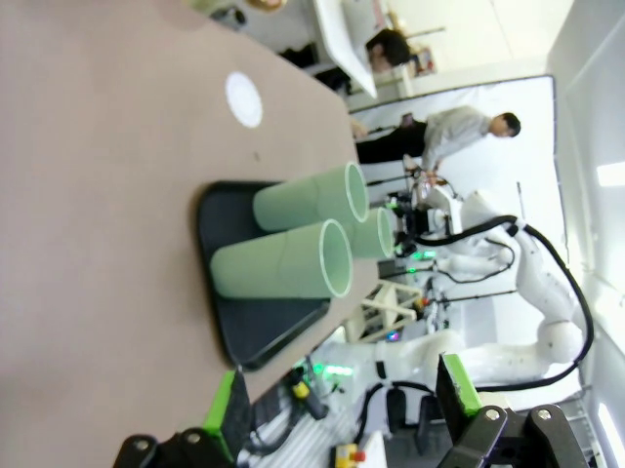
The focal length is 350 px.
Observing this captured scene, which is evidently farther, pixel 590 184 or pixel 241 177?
pixel 590 184

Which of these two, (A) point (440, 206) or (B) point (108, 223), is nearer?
(B) point (108, 223)

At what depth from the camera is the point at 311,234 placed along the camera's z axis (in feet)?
1.218

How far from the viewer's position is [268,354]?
1.671 ft

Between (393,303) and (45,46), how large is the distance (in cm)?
205.0

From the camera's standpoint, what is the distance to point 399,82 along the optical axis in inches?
121.38

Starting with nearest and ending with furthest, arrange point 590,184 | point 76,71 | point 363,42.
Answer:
point 76,71 < point 363,42 < point 590,184

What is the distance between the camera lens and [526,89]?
252.1 cm

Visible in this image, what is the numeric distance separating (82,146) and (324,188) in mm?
302

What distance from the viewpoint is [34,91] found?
23.2cm

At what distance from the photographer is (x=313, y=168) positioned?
0.774m

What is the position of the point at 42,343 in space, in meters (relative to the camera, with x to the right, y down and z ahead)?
(-0.226, 0.086, 0.226)

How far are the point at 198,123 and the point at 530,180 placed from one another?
3.622 meters

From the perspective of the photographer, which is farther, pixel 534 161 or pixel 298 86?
pixel 534 161

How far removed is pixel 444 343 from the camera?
2.961ft

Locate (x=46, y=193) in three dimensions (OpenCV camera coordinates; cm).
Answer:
(-23.4, -4.1, 24.7)

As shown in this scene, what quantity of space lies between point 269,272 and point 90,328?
0.646 feet

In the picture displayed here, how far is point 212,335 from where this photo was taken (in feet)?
1.384

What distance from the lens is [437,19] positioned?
135.30 inches

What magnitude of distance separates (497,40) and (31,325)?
4569 millimetres

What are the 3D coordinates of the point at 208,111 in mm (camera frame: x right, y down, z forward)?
(-150, -183, 470)

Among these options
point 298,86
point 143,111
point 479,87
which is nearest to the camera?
point 143,111

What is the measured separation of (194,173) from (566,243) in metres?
4.422
